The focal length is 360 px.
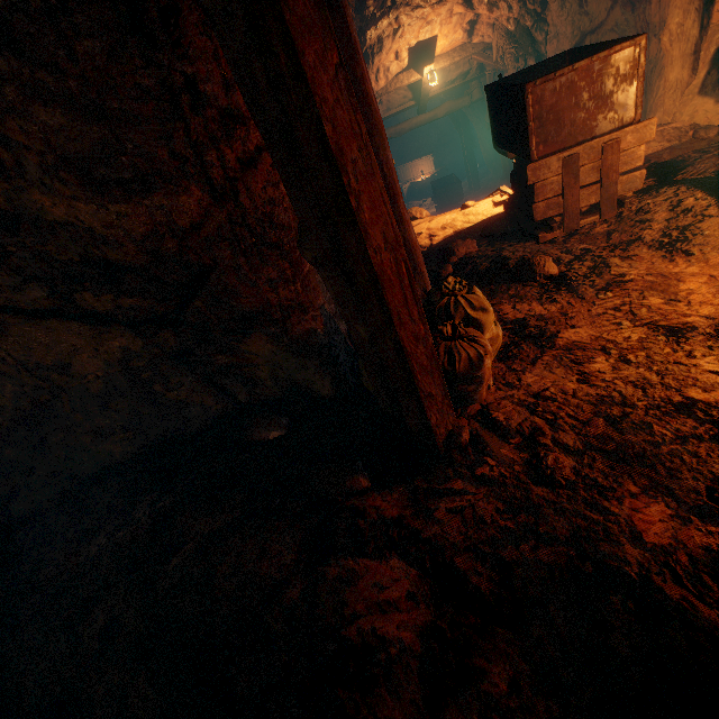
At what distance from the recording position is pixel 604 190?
3.74 m

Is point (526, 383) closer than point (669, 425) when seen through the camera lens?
No

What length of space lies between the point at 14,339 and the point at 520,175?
555 cm

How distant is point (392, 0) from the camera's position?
23.9 feet

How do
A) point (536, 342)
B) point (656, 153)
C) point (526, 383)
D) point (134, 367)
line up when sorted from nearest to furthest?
1. point (526, 383)
2. point (536, 342)
3. point (134, 367)
4. point (656, 153)

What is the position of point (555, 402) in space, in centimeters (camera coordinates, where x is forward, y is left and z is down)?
(230, -125, 28)

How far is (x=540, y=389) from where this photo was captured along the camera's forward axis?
2.44 metres

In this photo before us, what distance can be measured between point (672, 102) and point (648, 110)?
2.88 ft

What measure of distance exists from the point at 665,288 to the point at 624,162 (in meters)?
1.66

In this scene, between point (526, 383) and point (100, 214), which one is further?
point (526, 383)

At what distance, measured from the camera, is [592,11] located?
6.97 meters

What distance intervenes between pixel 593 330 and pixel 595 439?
3.56ft

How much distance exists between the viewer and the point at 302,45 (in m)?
1.19

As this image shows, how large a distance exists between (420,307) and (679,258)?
2.76 meters

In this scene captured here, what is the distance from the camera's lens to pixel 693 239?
309 cm

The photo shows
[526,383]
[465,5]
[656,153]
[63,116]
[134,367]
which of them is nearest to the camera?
[63,116]

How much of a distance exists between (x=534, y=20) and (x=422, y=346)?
10346 millimetres

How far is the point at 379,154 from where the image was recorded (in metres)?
3.05

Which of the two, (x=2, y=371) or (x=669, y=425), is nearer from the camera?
(x=669, y=425)

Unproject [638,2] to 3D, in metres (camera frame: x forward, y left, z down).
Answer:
(5.84, -4.53, -5.79)

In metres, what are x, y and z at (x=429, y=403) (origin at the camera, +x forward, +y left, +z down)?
(2.07, -0.40, 0.26)

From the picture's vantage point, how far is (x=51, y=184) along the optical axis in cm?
195

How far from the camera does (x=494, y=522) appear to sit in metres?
1.87
